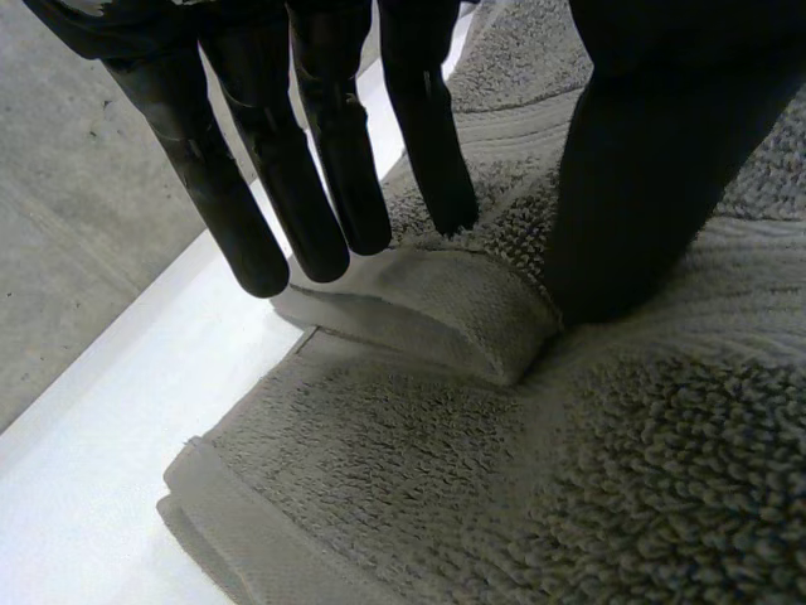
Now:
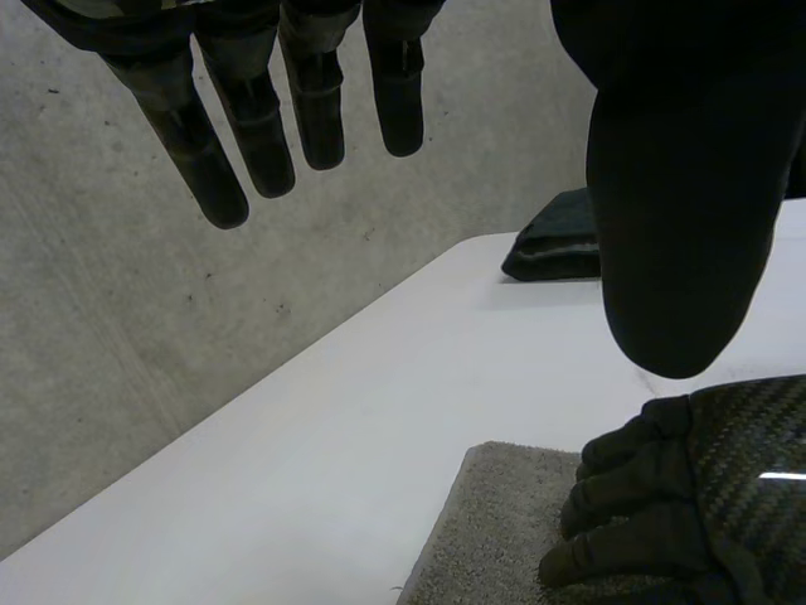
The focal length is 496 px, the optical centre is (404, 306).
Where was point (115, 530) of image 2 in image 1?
[75, 387]
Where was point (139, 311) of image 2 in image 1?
[32, 158]
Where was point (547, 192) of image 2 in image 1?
out of view
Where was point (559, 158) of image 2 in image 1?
out of view
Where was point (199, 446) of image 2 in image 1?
[156, 292]
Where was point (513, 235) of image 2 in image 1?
out of view
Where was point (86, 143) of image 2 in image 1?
out of view
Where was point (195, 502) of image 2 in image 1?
[147, 331]
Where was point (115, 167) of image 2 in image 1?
out of view
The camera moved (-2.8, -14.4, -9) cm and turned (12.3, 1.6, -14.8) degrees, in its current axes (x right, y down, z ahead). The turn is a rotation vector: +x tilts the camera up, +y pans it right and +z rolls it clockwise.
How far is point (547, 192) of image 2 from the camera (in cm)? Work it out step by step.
Match in image 1: out of view, so can't triangulate
Depth by eye: about 123.9 cm
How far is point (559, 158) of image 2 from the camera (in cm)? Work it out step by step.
Match in image 1: out of view, so can't triangulate
Depth by eye: about 127.6 cm
